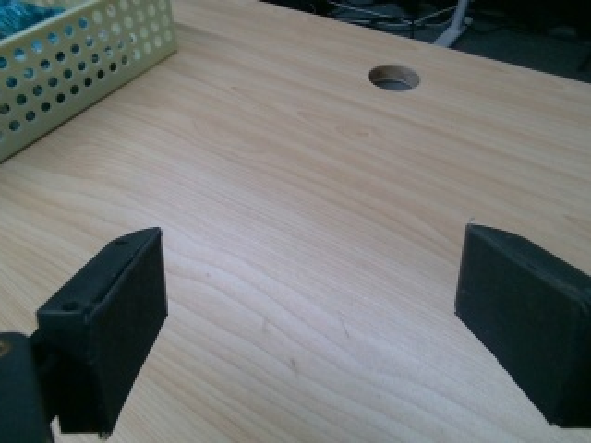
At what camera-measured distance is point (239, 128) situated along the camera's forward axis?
1.135ft

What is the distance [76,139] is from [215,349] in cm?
23.2

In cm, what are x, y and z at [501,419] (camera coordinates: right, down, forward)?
(9.9, 9.6, 19.9)

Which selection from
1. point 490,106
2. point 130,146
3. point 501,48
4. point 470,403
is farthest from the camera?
point 501,48

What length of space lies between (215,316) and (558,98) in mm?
365

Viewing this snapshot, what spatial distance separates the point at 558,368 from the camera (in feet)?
0.232

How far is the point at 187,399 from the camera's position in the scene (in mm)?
201

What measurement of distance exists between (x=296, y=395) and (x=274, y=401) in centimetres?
1.2

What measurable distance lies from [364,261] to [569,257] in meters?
0.130

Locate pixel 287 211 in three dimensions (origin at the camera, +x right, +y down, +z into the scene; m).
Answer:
(-0.006, -0.007, 0.285)

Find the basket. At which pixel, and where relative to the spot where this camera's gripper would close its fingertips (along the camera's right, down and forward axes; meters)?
[23, 74], offset (-0.212, -0.119, 0.182)

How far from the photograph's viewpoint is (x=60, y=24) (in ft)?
0.986

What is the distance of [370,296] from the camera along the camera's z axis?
0.241 metres

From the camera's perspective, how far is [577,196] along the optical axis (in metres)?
0.297

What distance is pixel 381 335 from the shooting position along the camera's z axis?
0.225m

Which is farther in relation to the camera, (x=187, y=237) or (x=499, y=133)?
(x=499, y=133)

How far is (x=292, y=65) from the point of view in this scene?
41.5 centimetres

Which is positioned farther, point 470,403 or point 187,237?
point 187,237
